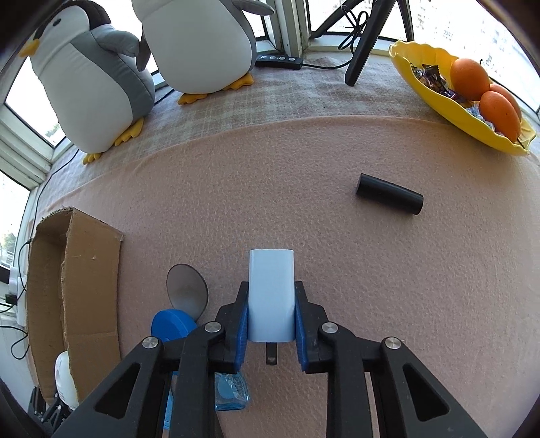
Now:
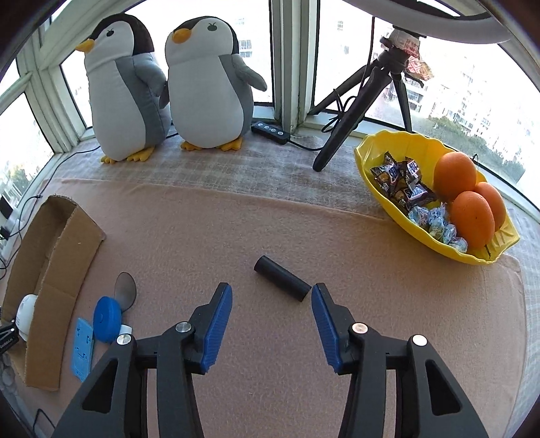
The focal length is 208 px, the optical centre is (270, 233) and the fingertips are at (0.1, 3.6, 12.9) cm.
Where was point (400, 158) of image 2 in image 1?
[421, 65]
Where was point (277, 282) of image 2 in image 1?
[388, 200]
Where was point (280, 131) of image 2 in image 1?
[291, 57]
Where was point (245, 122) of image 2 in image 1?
[253, 53]
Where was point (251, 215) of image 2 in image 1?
[313, 137]
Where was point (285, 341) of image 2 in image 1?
[417, 265]
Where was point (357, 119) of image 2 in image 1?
[379, 29]
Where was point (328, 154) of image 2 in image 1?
[358, 66]
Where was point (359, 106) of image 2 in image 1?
[380, 15]
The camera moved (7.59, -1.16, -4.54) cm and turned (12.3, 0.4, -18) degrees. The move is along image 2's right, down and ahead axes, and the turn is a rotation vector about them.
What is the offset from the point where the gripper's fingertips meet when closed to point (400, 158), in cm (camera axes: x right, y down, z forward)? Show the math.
Match in image 1: (421, 65)
Lens distortion: too large to triangulate
Estimated depth: about 24.7 cm
Right of the camera: about 19.0 cm
Down from the camera: about -11.0 cm
Offset = (right, down, depth) - fingertips = (19.0, -11.0, 24.7) - (0.1, 3.6, 12.9) = (18.9, -14.6, 11.8) cm
Between the fingers? no
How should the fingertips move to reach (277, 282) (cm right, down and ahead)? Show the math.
Match in image 1: (388, 200)
Lens distortion: too large to triangulate
Estimated depth: about 17.4 cm
Right of the camera = (x - centre x) * depth / focal length = (277 - 270) * 17.4 / 208 = 0.6 cm
Down from the camera = (y - centre y) * depth / focal length = (282 - 233) * 17.4 / 208 = 4.1 cm
Offset = (right, down, depth) - fingertips = (0.6, 4.1, 17.4) - (0.1, 3.6, 12.9) = (0.5, 0.5, 4.5) cm
Between the fingers? no
